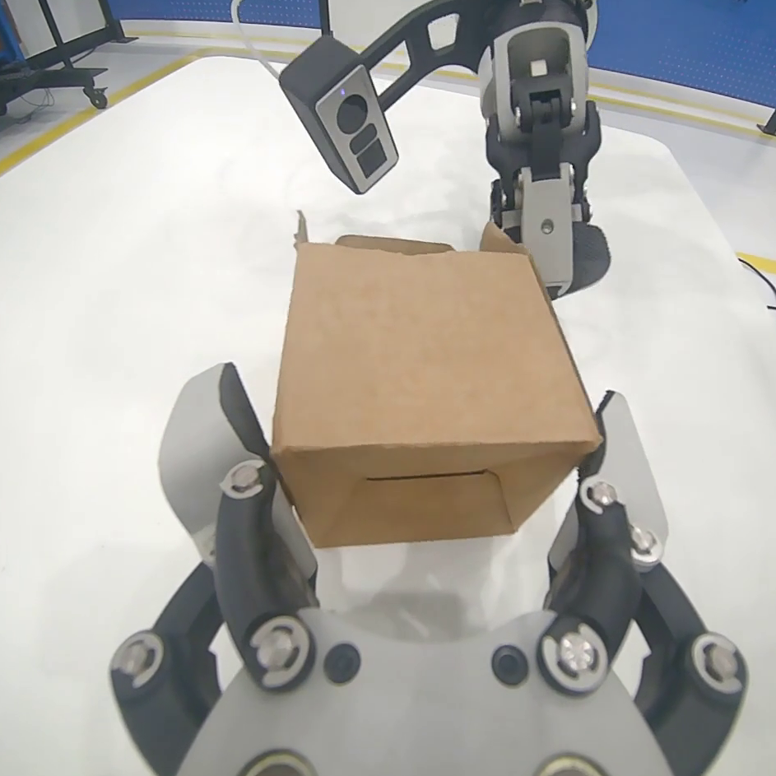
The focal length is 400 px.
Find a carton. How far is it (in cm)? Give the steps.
Position in the image: (420, 356)
Endpoints: (278, 382), (586, 394)
Size in pixels = √((586 − 278)² + (394 − 382)²) = 308 px
Actual size ≈ 8.0 cm
Distance = focal length × actual size ÷ size in pixels = 400 × 8.0 ÷ 308 = 10.4 cm
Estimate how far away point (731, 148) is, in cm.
213.3
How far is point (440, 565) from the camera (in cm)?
15.0
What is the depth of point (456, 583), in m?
0.147
